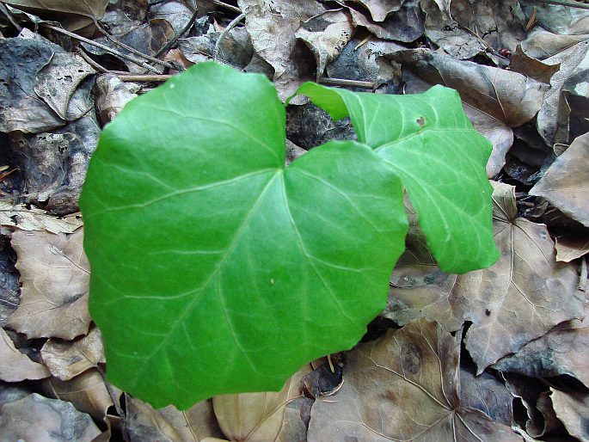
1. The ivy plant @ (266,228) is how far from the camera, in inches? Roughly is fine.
Around 7in.
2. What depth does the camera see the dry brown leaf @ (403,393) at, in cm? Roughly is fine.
The depth is 21cm.
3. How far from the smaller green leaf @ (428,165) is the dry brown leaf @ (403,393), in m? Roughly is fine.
Best guess: 0.08m.
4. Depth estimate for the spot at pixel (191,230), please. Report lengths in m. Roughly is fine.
Estimated at 0.17m.
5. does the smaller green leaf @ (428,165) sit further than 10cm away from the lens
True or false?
true
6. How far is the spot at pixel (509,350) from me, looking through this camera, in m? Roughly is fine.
Close to 0.22m.
